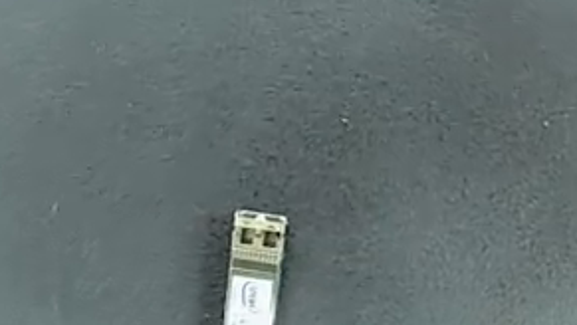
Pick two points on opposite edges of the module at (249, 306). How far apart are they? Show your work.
Real size ≈ 1.4 cm
Edges: (224, 304), (275, 309)
Size in the image = √((275 − 224)² + (309 − 304)²) = 51 px
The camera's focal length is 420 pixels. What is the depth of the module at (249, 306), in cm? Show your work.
Depth = focal length × real size / size in the image = 420 × 1.4 / 51 = 11.5 cm
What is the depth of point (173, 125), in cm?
12.0
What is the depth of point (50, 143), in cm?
12.0
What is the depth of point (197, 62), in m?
0.120
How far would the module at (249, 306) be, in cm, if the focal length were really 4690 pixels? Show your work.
Depth = focal length × real size / size in the image = 4690 × 1.4 / 51 = 128.7 cm
